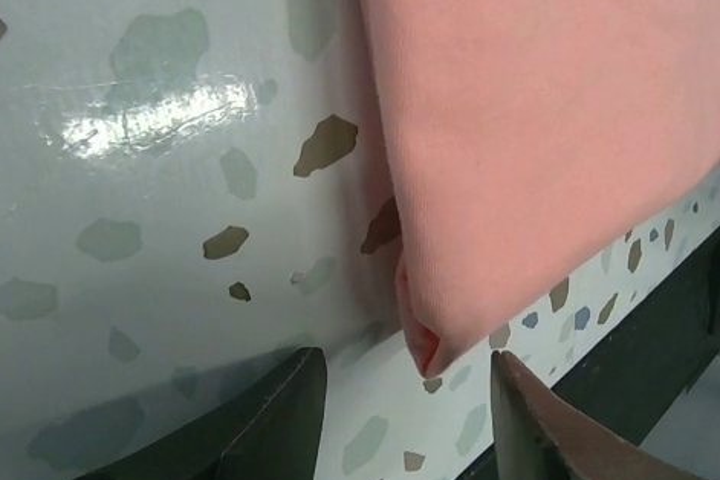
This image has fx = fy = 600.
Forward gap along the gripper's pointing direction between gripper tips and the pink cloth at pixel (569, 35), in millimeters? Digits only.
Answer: 67
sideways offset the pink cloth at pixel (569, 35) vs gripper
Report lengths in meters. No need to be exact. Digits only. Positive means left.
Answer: -0.04
